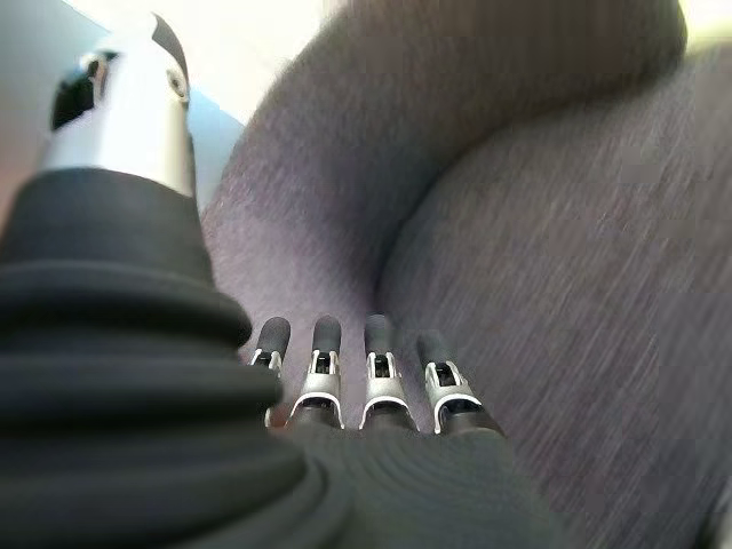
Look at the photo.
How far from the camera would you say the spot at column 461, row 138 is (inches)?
Maybe 28.2 in.
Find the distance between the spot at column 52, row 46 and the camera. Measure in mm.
The spot at column 52, row 46 sits about 692 mm away.
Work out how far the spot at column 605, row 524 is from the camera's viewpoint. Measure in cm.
I'd say 27.7 cm.
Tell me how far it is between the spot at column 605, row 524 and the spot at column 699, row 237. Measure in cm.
roughly 25.5 cm
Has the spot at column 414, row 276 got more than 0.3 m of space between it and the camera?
Yes.
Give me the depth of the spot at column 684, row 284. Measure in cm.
It's 31.4 cm away.
